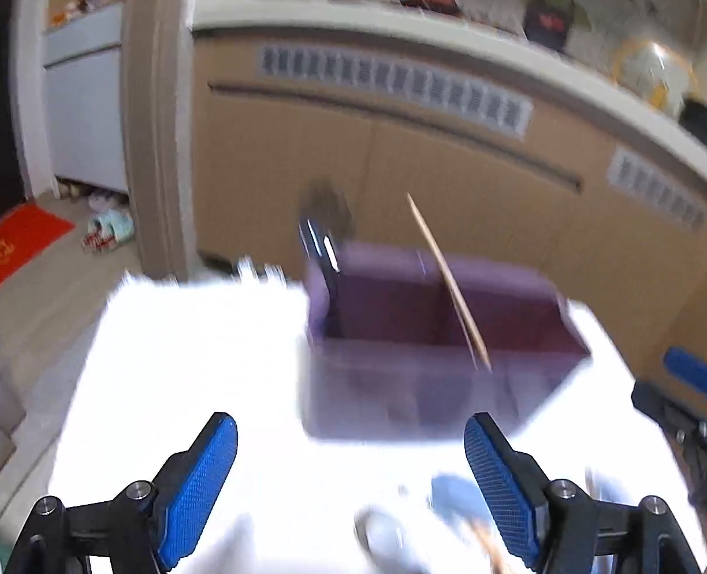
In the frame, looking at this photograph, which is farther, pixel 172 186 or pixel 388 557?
pixel 172 186

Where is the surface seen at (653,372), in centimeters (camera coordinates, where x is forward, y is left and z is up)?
(67.5, -80.1, -20.1)

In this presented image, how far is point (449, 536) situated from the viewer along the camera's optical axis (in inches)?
7.46

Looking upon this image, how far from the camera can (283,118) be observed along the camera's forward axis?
2.460ft

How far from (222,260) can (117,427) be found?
93.8 cm

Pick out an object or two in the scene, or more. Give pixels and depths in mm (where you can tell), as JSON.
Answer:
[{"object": "wooden chopstick", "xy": [450, 282], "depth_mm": 232}, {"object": "red mat", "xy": [2, 253]}, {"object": "counter", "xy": [470, 39], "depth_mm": 507}, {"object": "white table", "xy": [193, 368], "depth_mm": 261}, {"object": "metal spoon", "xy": [323, 244], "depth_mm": 210}, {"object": "purple utensil holder", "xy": [430, 345], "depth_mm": 272}]

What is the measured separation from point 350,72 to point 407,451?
69.8 cm

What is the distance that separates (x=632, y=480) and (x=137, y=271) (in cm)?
138.8

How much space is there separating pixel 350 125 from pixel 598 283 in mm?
660

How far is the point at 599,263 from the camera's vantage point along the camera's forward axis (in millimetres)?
660

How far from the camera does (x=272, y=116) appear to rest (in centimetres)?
75.5

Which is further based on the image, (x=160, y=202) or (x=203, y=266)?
(x=203, y=266)

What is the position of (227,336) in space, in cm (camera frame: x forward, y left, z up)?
(29.3, 11.0, -4.2)

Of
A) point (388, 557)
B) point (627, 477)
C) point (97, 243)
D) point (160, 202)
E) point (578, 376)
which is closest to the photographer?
point (388, 557)

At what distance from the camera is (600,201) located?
59.4cm

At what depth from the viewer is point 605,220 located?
0.608m

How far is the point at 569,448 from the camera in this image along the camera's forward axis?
0.255m

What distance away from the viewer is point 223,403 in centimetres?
24.3
